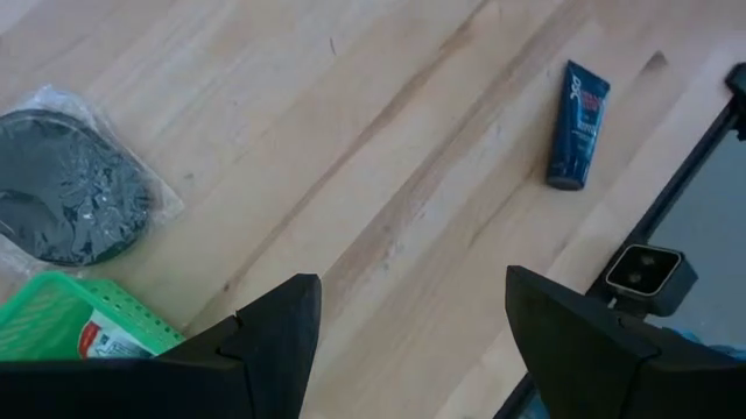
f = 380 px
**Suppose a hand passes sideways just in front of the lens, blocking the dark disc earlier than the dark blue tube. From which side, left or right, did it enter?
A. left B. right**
A

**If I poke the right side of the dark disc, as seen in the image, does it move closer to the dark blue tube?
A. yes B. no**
B

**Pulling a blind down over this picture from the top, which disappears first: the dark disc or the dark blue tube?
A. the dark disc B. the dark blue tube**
B

